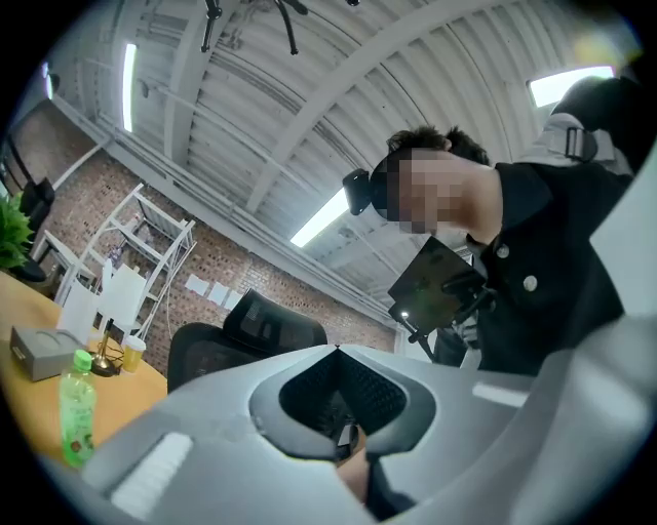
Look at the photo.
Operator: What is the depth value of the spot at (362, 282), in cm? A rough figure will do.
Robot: About 356cm
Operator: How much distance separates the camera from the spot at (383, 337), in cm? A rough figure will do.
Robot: About 409cm
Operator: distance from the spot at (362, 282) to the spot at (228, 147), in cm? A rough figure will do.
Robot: About 356cm
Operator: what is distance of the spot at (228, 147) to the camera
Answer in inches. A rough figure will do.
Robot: About 63in
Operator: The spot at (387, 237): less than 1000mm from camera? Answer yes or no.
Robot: No
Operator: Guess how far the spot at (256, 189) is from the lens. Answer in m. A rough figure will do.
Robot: About 1.81m
